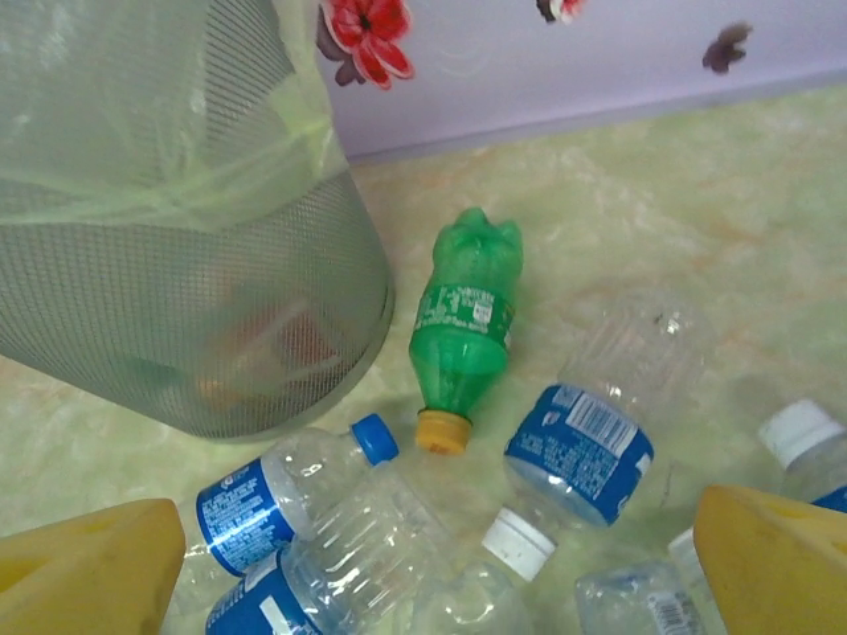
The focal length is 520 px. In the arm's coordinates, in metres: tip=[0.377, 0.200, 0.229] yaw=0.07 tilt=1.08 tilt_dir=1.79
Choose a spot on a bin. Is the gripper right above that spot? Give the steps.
Bin: pixel (159, 265)
Spot straight below the gripper: (554, 624)
Offset right in the picture ≈ -0.126 m
Offset up in the picture ≈ 0.120 m
Picture right, in the arm's axes = (cos(yaw), sin(yaw)) = (cos(0.07), sin(0.07)) = (0.998, 0.070)
Picture up, in the arm's axes = (-sin(yaw), cos(yaw)) = (-0.070, 0.998)
Move = offset right * picture right + offset up * picture up = -0.126 * (0.998, 0.070) + 0.120 * (-0.070, 0.998) = (-0.134, 0.111) m
New position = tip + move = (0.377, 0.200) + (-0.134, 0.111) = (0.243, 0.311) m
Length of the move = sqrt((-0.134)^2 + 0.111^2) = 0.174 m
Lined up (within 0.02 m)? 0.174 >= 0.02, so no
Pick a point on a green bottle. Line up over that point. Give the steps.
Green bottle: pixel (463, 311)
Spot straight below the gripper: (554, 624)
Offset right in the picture ≈ -0.022 m
Offset up in the picture ≈ 0.155 m
Picture right, in the arm's axes = (cos(yaw), sin(yaw)) = (cos(0.07), sin(0.07)) = (0.998, 0.070)
Picture up, in the arm's axes = (-sin(yaw), cos(yaw)) = (-0.070, 0.998)
Move = offset right * picture right + offset up * picture up = -0.022 * (0.998, 0.070) + 0.155 * (-0.070, 0.998) = (-0.033, 0.153) m
New position = tip + move = (0.377, 0.200) + (-0.033, 0.153) = (0.344, 0.353) m
Length of the move = sqrt((-0.033)^2 + 0.153^2) = 0.157 m
Lined up already (within 0.02 m)? 0.157 >= 0.02, so no
